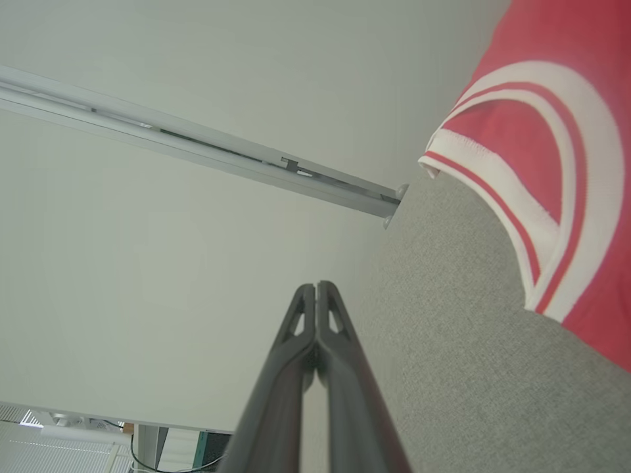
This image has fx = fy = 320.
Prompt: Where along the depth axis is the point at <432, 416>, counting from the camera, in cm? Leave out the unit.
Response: 22.6

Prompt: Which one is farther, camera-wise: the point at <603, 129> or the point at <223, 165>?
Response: point at <223, 165>

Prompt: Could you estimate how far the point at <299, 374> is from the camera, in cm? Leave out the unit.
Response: 7.1

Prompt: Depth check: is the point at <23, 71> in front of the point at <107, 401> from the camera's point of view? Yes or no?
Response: Yes.

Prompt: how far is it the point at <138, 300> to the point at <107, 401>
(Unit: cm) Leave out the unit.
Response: 48.1

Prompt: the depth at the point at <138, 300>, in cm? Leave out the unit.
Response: 82.1

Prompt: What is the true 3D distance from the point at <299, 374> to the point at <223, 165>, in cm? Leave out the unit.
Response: 65.2

